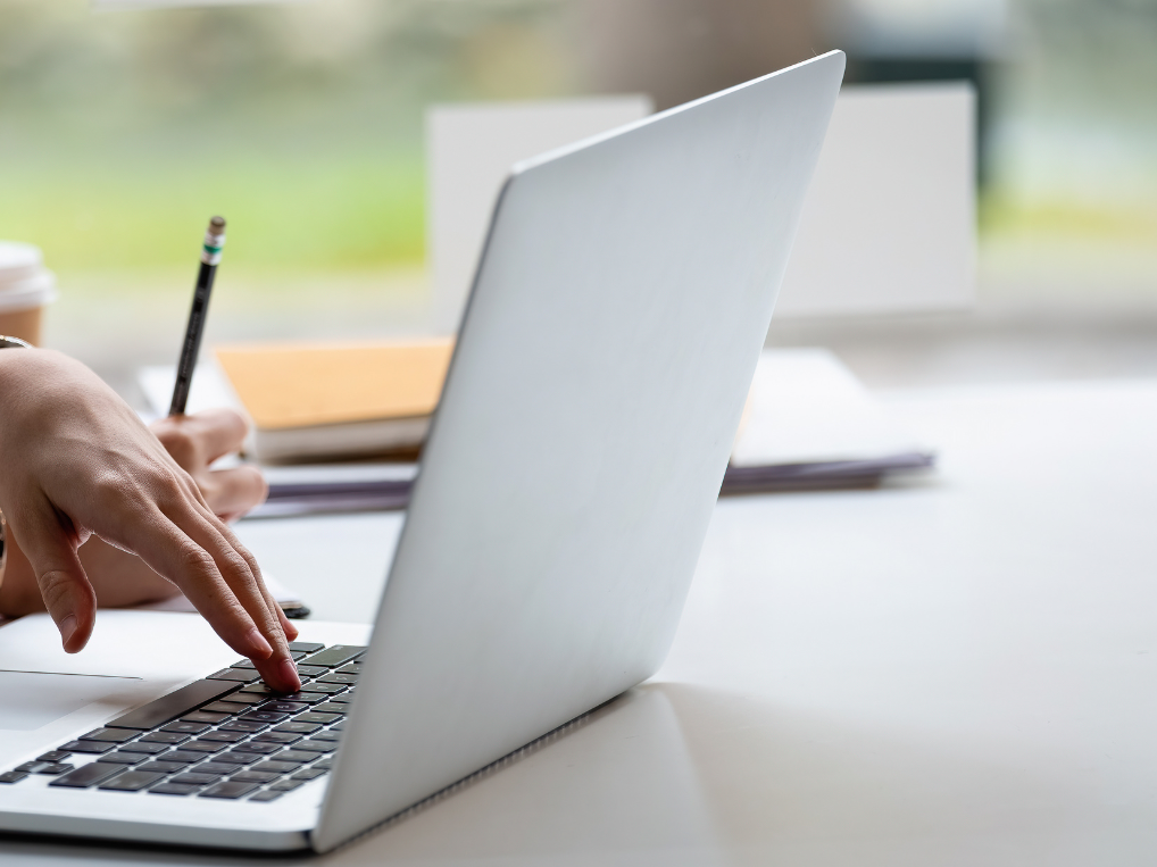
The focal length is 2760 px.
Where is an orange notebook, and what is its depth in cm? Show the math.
Position in the image: (336, 380)
Edge pixels: (229, 382), (444, 376)
Span in pixels = √((444 − 229)² + (382 − 376)²) = 215 px
Actual span ≈ 10.6 cm
Distance = focal length × actual span ÷ span in pixels = 2760 × 10.6 ÷ 215 = 136.1 cm
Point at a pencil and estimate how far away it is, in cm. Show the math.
Position in the image: (199, 314)
Edge pixels: (175, 415), (218, 216)
Span in pixels = √((218 − 175)² + (415 − 216)²) = 204 px
Actual span ≈ 8.5 cm
Distance = focal length × actual span ÷ span in pixels = 2760 × 8.5 ÷ 204 = 115.0 cm
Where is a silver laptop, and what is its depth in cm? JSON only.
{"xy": [473, 552], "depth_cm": 81.2}
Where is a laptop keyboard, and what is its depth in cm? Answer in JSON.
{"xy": [216, 734], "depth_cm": 87.7}
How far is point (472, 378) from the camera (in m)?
0.778
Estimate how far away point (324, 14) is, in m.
1.567
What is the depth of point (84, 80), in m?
1.563
